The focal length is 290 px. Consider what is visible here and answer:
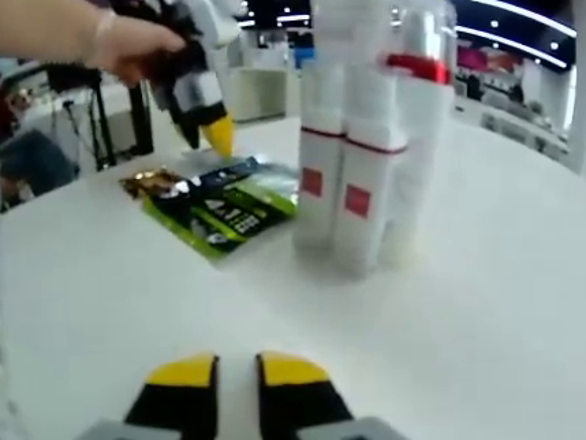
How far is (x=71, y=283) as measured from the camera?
0.148 metres

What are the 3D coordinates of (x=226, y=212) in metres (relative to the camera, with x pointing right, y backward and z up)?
(-0.054, -0.227, 0.006)

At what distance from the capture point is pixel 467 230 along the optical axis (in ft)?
0.777

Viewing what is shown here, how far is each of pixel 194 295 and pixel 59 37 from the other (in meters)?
0.257

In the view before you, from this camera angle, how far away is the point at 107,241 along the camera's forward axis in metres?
0.190

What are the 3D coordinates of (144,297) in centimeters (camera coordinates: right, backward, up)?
(-8.7, -14.9, -4.7)

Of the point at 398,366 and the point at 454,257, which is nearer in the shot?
the point at 398,366

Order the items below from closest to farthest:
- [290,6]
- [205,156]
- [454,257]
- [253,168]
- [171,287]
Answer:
[171,287] < [454,257] < [253,168] < [205,156] < [290,6]

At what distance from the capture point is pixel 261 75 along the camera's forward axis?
122.56 inches

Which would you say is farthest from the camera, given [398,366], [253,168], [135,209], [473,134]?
[473,134]

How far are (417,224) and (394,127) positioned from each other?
66 millimetres

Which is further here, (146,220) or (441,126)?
(146,220)

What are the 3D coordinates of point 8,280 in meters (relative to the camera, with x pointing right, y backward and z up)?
(-0.217, -0.135, -0.047)

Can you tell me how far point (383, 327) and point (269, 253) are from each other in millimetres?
90

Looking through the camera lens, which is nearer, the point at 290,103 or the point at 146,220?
the point at 146,220

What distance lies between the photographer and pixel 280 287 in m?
0.167

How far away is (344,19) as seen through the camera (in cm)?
14.4

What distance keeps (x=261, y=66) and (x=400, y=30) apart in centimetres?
336.2

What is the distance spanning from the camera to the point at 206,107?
25.5 cm

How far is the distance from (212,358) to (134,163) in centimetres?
31.9

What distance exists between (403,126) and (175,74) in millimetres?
226

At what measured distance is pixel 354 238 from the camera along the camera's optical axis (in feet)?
0.526

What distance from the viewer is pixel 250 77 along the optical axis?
3.075 meters
